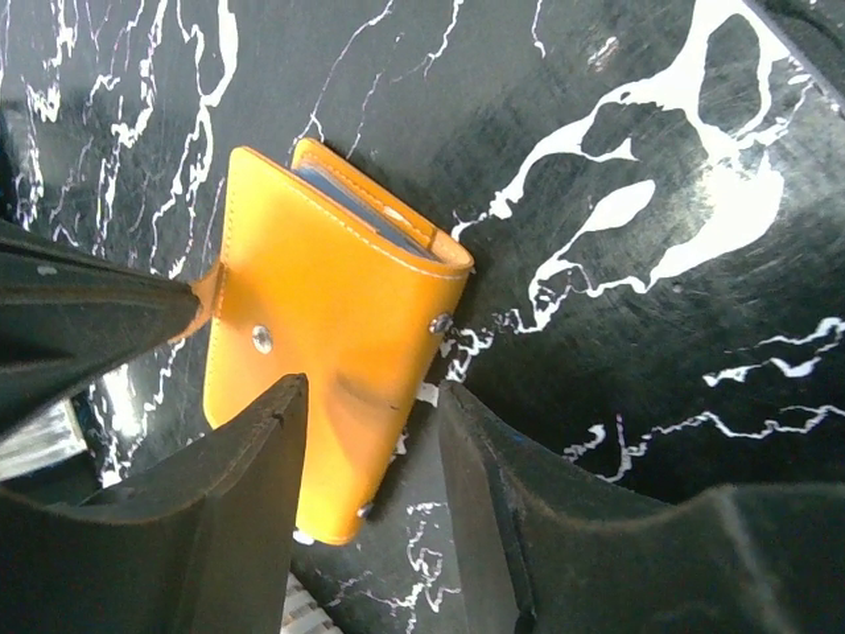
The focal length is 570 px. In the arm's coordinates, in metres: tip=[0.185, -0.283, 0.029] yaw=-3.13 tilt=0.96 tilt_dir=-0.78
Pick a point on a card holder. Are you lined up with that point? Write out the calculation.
Card holder: pixel (345, 271)
Spot straight below the gripper: (377, 387)
Offset right in the picture ≈ -0.008 m
Offset up in the picture ≈ 0.030 m
Picture right, in the arm's axes = (cos(yaw), sin(yaw)) = (cos(-3.13), sin(-3.13)) = (-1.000, -0.012)
Picture up, in the arm's axes = (-sin(yaw), cos(yaw)) = (0.012, -1.000)
Move = offset right × picture right + offset up × picture up = -0.008 × (-1.000, -0.012) + 0.030 × (0.012, -1.000) = (0.008, -0.030) m
New position = tip + move = (0.185, -0.283) + (0.008, -0.030) = (0.193, -0.313) m
Distance to move = √(0.008² + (-0.030)²) = 0.031 m
Lined up (within 0.02 m)? 0.031 ≥ 0.02, so no
